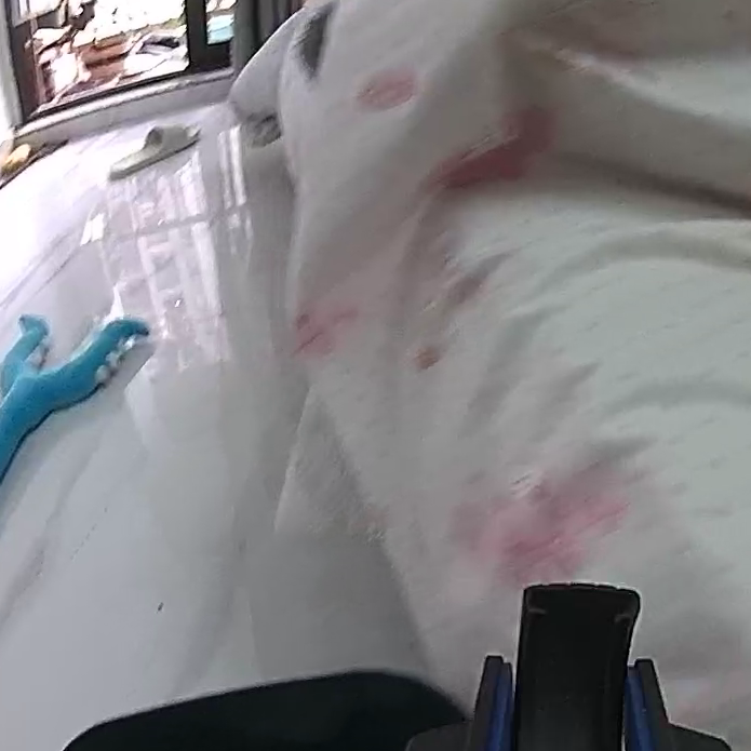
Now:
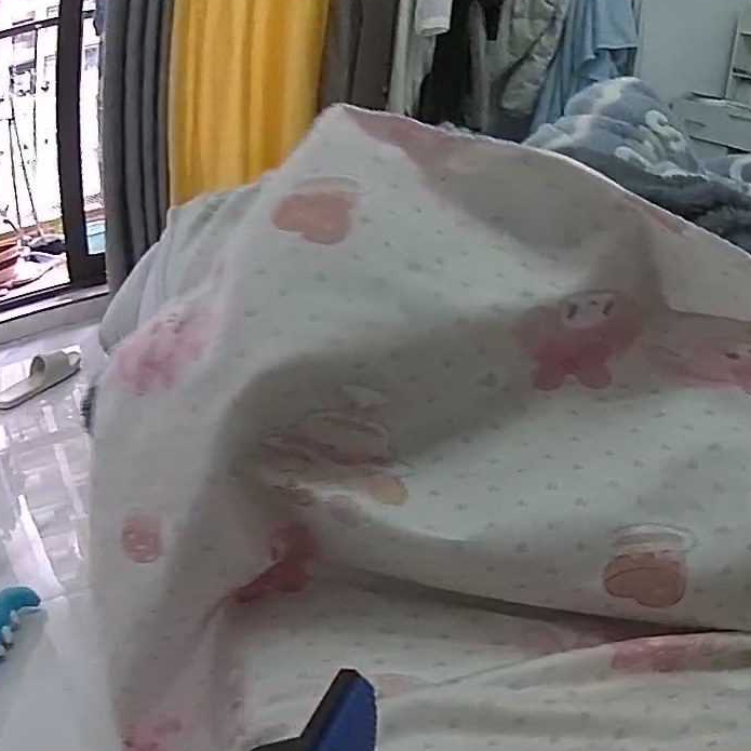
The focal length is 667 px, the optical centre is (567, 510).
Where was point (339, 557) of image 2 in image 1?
[573, 136]
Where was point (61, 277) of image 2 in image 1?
[177, 65]
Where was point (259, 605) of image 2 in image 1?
[475, 188]
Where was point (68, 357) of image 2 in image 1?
[187, 129]
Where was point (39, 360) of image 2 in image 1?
[156, 132]
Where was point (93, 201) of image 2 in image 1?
[214, 1]
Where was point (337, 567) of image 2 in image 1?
[565, 152]
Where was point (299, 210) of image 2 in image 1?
out of view
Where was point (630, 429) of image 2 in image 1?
out of view
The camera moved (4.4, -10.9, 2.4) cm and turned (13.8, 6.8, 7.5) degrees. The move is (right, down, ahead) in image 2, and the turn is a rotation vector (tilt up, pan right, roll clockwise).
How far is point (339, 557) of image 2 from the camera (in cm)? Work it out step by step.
Match in image 1: (573, 136)
Lens distortion: too large to triangulate
Depth by eye ~ 25.2 cm
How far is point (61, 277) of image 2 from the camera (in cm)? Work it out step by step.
Match in image 1: (177, 65)
Lens distortion: too large to triangulate
Depth by eye ~ 162.6 cm
